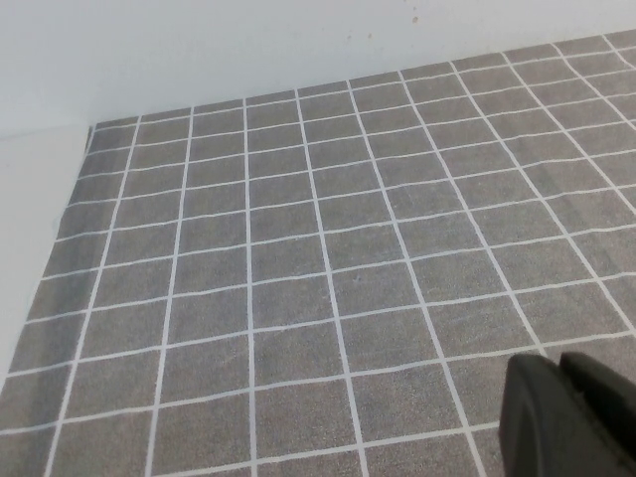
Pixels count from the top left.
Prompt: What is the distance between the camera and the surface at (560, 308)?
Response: about 34.5 cm

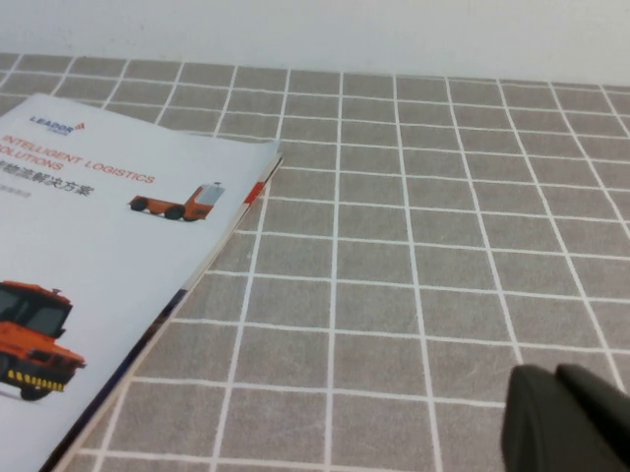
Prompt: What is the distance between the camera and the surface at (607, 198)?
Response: about 42.4 cm

